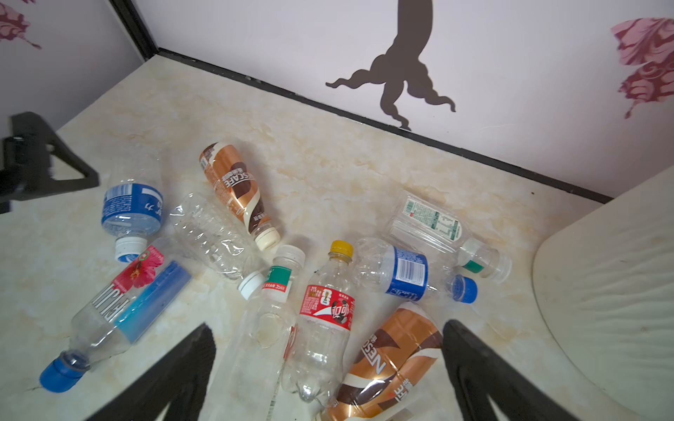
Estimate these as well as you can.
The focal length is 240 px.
[request] What are the components, in mm, of the vector that starts at the fingertips and ends at the blue-labelled bottle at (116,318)? Use camera axes x forward, y right, z down.
[reply] (157, -223, 68)
